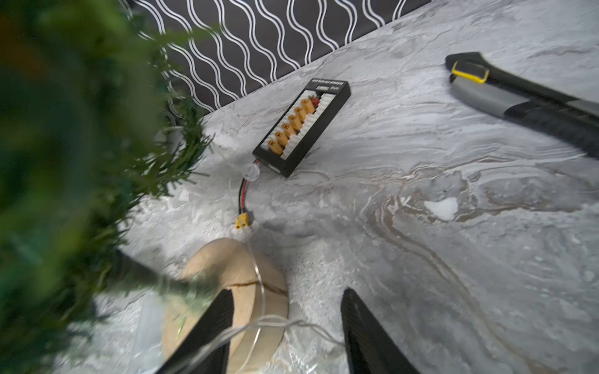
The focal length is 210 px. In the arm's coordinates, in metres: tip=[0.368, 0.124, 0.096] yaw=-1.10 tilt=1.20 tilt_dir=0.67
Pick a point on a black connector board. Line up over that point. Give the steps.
Black connector board: at (301, 127)
Spot straight below the gripper: (344, 327)
Gap right in the image ~ -0.018 m
Gap up in the image ~ 0.207 m
Image right, in the arm's axes = (cos(yaw), sin(yaw)) = (cos(-1.10), sin(-1.10)) = (0.454, -0.891)
Image up, in the arm's axes = (-sin(yaw), cos(yaw)) = (0.891, 0.454)
Move = gap right * image right + gap up * image up = -0.018 * (0.454, -0.891) + 0.207 * (0.891, 0.454) = (0.176, 0.110) m
New position = tip + move = (0.368, 0.124) + (0.176, 0.110) = (0.544, 0.234) m
Length of the move = sqrt(0.176**2 + 0.110**2) = 0.208 m
Already lined up (within 0.02 m)? 0.208 >= 0.02, so no
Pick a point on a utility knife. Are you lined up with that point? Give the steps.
Utility knife: at (519, 97)
Spot straight below the gripper: (344, 327)
Gap right in the image ~ 0.166 m
Gap up in the image ~ 0.130 m
Image right, in the arm's axes = (cos(yaw), sin(yaw)) = (cos(-1.10), sin(-1.10)) = (0.454, -0.891)
Image up, in the arm's axes = (-sin(yaw), cos(yaw)) = (0.891, 0.454)
Move = gap right * image right + gap up * image up = 0.166 * (0.454, -0.891) + 0.130 * (0.891, 0.454) = (0.191, -0.089) m
New position = tip + move = (0.368, 0.124) + (0.191, -0.089) = (0.559, 0.035) m
Length of the move = sqrt(0.191**2 + (-0.089)**2) = 0.211 m
Lined up (within 0.02 m)? 0.211 >= 0.02, so no
